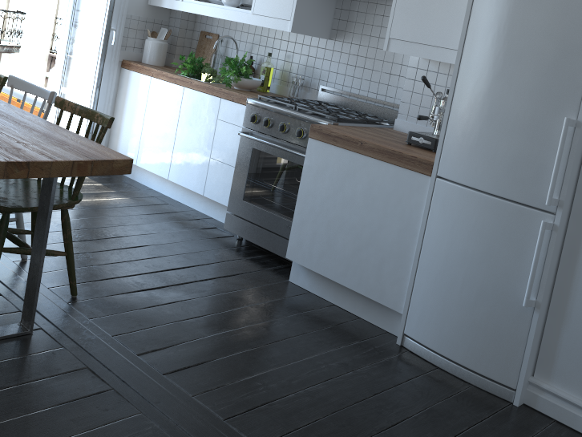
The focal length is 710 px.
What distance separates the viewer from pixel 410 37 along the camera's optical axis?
3596 mm

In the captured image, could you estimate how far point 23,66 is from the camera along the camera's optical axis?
13.4 meters

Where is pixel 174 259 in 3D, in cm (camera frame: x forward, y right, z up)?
(398, -63, -21)

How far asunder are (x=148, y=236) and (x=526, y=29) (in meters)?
2.49

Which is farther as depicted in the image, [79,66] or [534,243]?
[79,66]

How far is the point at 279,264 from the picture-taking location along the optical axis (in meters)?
4.21

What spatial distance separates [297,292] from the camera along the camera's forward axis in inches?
151

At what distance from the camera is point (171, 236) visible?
4.34 metres

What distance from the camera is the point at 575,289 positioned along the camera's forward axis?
2872mm

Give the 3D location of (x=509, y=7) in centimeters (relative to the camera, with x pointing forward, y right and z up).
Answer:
(285, 93, 88)

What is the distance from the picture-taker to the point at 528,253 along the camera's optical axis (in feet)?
9.55

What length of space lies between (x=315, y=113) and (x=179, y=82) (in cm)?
123

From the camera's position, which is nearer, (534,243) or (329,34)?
(534,243)

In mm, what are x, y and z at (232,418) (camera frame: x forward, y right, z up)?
(2576, -197, -674)

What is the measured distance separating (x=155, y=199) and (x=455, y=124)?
2.63 meters

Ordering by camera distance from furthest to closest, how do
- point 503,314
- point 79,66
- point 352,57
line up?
point 79,66, point 352,57, point 503,314

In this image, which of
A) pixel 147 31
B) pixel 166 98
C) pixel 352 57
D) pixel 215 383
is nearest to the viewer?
pixel 215 383

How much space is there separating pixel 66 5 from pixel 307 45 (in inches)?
81.1

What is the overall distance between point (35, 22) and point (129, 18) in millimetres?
8942

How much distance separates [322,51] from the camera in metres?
4.70

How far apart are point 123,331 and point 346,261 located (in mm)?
1129

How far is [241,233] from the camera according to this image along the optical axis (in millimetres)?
4376

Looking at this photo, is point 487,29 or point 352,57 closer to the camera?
point 487,29
